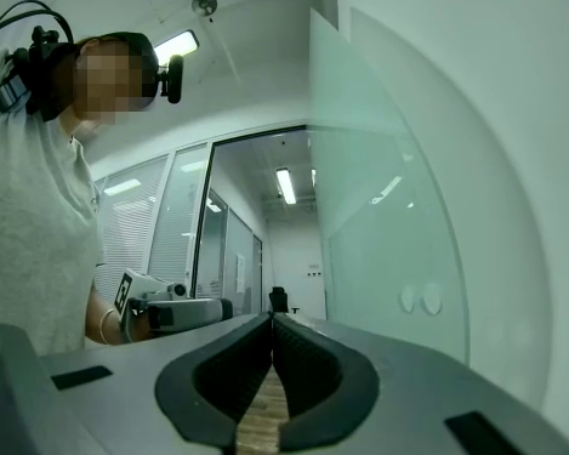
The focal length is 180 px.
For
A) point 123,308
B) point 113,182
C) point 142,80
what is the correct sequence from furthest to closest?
point 113,182, point 142,80, point 123,308

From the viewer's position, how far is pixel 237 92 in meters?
1.588

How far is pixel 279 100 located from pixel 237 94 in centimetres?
51.9

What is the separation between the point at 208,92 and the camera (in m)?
1.705

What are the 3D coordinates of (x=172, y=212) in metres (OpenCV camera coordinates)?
(-0.863, -0.108, 1.267)

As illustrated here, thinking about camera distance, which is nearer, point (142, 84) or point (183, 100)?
point (142, 84)

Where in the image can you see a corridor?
(280, 261)

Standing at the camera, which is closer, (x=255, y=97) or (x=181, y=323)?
(x=181, y=323)

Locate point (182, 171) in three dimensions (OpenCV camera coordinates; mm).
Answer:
(-868, -476, 1384)

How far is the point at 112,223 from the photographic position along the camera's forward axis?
4.604ft

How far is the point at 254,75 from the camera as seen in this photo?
165.2 cm

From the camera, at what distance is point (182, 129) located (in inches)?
61.86

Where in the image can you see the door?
(376,211)

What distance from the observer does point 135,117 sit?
197.5cm

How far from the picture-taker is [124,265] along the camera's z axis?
4.028 ft

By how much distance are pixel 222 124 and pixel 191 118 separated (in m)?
0.491

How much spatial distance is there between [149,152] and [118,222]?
816mm

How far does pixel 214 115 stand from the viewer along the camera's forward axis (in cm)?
153.0

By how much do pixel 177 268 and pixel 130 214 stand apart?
867mm
